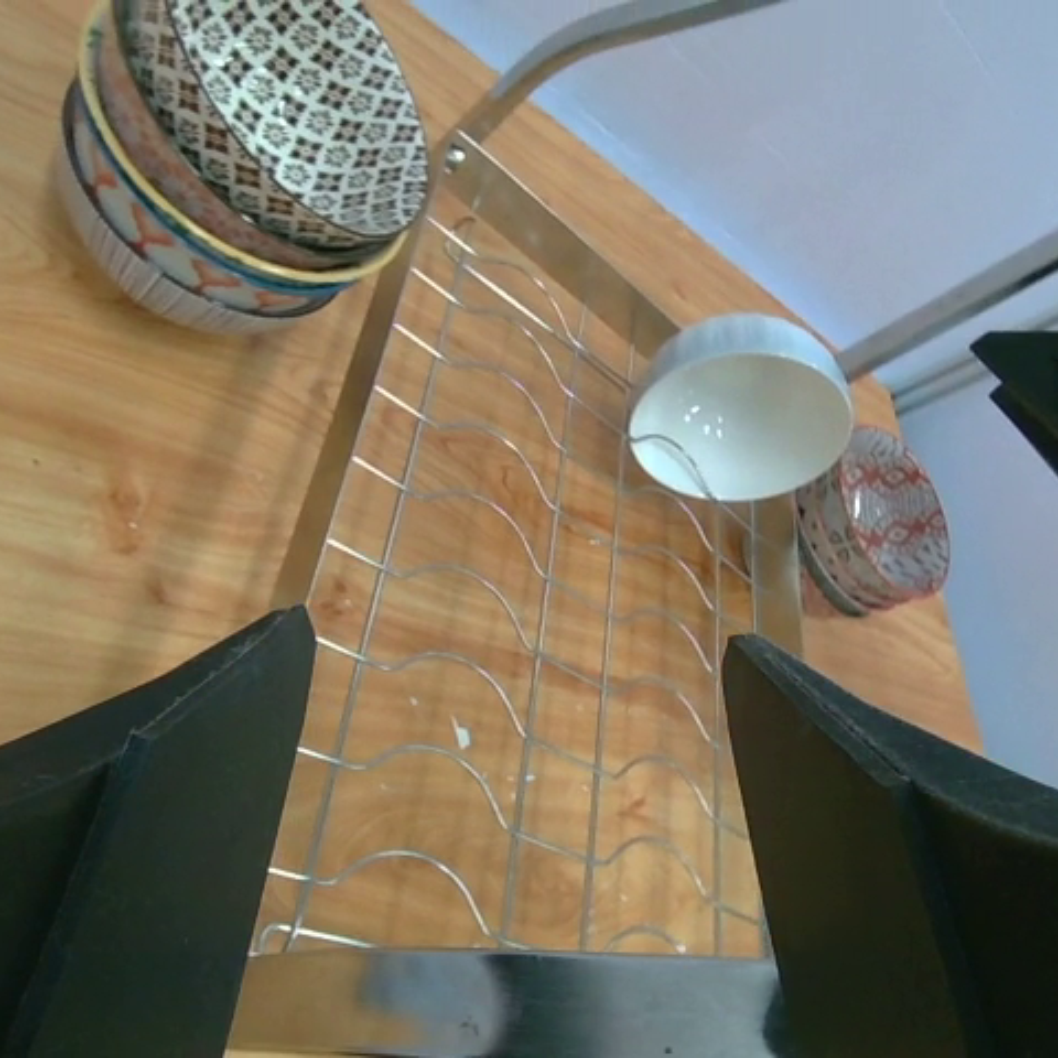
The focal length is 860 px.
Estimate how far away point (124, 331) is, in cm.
33.6
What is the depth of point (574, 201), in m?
0.622
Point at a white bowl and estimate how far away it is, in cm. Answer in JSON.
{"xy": [739, 417], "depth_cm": 48.7}
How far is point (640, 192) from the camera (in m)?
0.703
